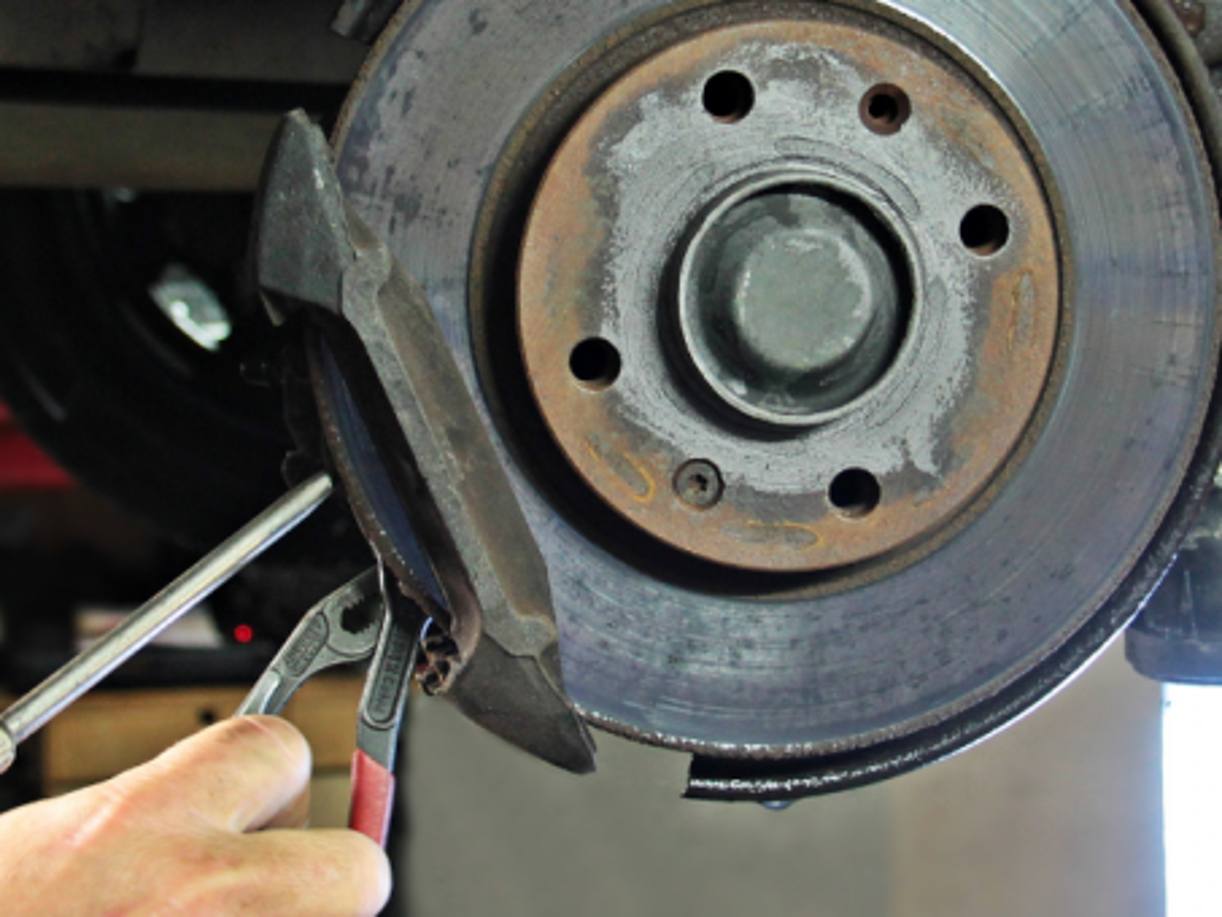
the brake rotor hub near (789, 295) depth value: 0.507 m.
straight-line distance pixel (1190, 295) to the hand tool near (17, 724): 0.321 m.
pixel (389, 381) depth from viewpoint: 0.480 m.
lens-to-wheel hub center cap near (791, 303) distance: 0.507 m.
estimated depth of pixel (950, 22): 0.537 m.
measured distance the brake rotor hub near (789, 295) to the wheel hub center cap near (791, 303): 0.002 m.
